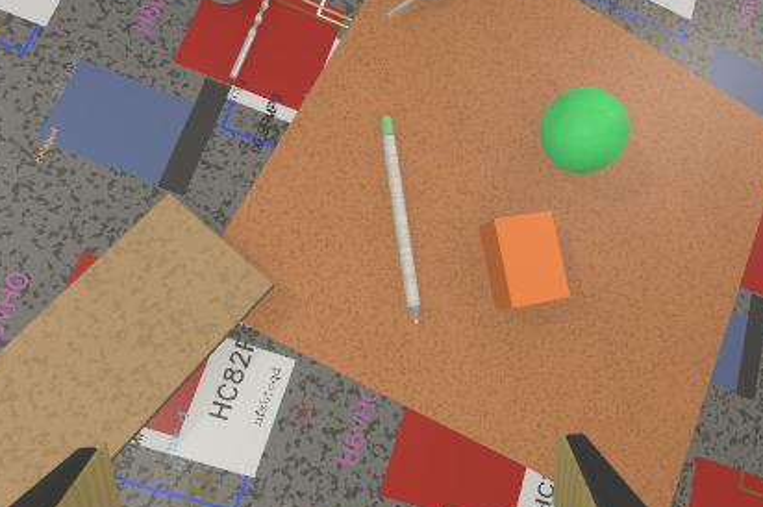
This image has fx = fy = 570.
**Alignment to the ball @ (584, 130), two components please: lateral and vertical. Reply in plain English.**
Relative to where the gripper currently aims, the ball @ (584, 130) lies 0.128 metres to the right and 0.012 metres up.

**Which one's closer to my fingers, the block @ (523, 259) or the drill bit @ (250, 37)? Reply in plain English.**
Between the drill bit @ (250, 37) and the block @ (523, 259), the end-of-arm tool is nearest to the block.

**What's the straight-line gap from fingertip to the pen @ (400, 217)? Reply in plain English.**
The Euclidean distance from the gripper fingertips to the pen @ (400, 217) is 0.275 metres.

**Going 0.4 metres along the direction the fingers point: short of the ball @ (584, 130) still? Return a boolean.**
False

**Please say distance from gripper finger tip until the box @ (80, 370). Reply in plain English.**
The Euclidean distance from the gripper fingertips to the box @ (80, 370) is 0.257 metres.

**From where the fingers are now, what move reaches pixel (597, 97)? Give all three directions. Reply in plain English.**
The hand-frame displacement from the fingertips to pixel (597, 97) is 0.138 metres to the right, 0.032 metres up and 0.290 metres forward.

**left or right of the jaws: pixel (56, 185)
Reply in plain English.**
Measured against the claw, pixel (56, 185) lies left.

